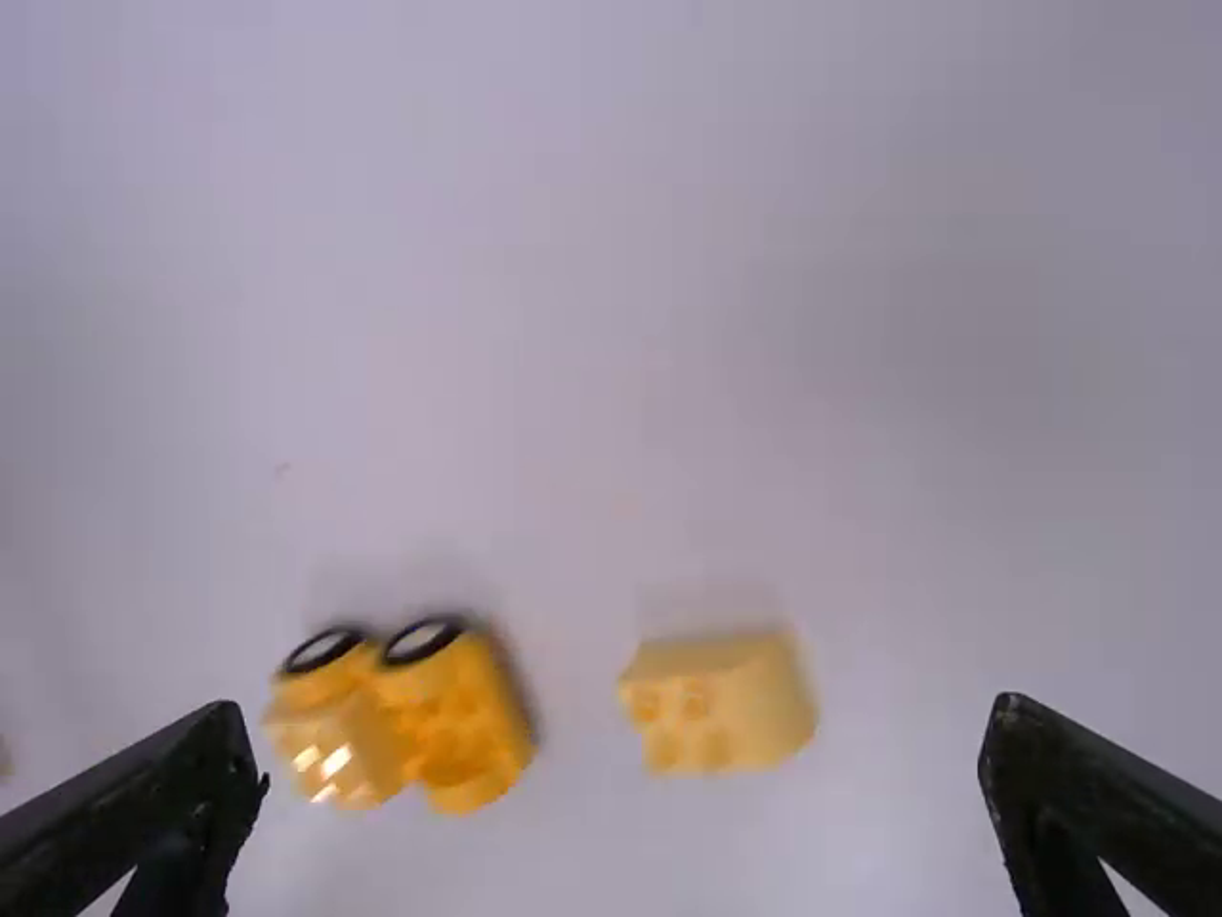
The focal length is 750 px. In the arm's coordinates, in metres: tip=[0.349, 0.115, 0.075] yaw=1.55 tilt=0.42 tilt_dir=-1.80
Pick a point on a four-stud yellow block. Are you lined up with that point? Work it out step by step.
Four-stud yellow block: at (718, 705)
Spot straight below the gripper: (792, 459)
Error right in the image ≈ -0.011 m
Error up in the image ≈ -0.064 m
Image right, in the arm's axes = (cos(yaw), sin(yaw)) = (cos(1.55), sin(1.55)) = (0.021, 1.000)
Image up, in the arm's axes = (-sin(yaw), cos(yaw)) = (-1.000, 0.021)
Move = error right × image right + error up × image up = -0.011 × (0.021, 1.000) + (-0.064) × (-1.000, 0.021) = (0.064, -0.012) m
Goal = tip + move = (0.349, 0.115) + (0.064, -0.012) = (0.413, 0.103) m
Length of the move = √(0.064² + (-0.012)²) = 0.065 m
Lined up (within 0.02 m)? 0.065 ≥ 0.02, so no
